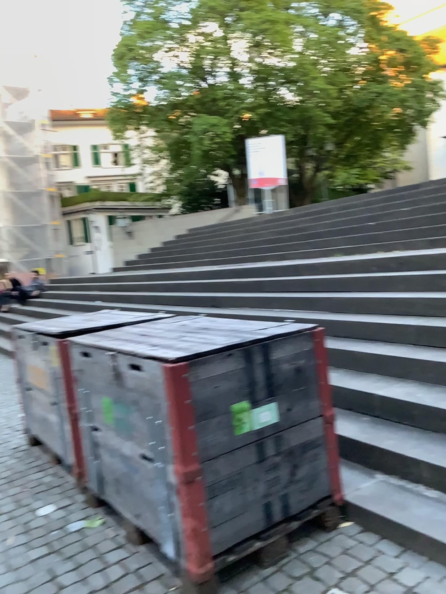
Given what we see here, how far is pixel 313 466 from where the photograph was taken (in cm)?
221

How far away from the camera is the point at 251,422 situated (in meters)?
2.01

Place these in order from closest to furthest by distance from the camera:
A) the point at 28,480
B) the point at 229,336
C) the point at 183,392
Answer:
1. the point at 183,392
2. the point at 229,336
3. the point at 28,480

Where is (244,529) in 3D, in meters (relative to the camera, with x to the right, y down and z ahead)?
(0.09, 0.97, 2.00)

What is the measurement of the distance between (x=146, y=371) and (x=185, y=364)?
0.91ft

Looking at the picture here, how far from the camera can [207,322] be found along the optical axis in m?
2.68

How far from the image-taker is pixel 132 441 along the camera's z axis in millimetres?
2301

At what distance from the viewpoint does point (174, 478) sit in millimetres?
1949

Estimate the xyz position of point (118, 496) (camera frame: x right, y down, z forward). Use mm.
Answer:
(-535, 1066, 2533)

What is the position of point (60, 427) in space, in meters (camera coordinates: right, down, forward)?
(-1.10, 0.93, 3.35)

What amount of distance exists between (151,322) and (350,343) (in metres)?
1.61

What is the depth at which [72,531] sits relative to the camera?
252cm

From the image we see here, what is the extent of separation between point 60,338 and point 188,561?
1565mm

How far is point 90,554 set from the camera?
90.7 inches

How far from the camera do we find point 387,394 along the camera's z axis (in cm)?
291

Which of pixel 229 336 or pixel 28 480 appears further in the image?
pixel 28 480

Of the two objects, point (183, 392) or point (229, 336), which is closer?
point (183, 392)

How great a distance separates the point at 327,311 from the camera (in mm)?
4359

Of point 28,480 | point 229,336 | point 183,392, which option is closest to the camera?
point 183,392

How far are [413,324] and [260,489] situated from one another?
6.73ft

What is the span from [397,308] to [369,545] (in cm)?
219

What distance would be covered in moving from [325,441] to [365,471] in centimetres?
51
